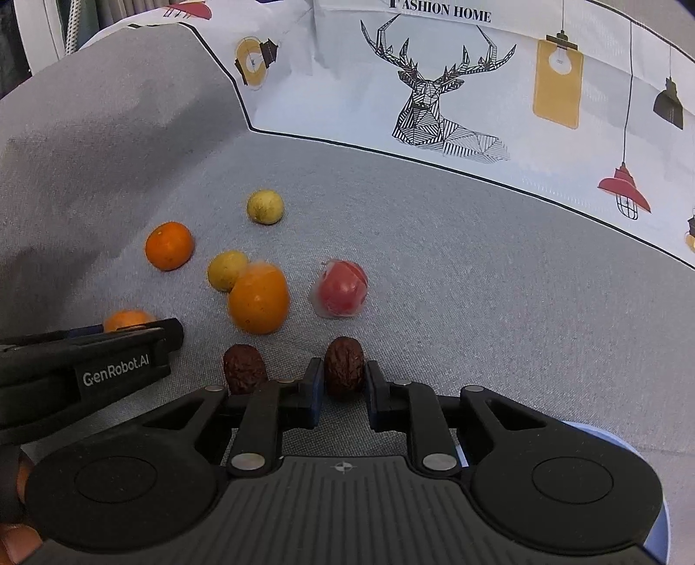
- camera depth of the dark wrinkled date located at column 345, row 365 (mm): 140
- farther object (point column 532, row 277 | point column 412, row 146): point column 412, row 146
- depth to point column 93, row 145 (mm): 168
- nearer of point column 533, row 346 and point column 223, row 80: point column 533, row 346
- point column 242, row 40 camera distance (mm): 255
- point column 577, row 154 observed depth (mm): 267
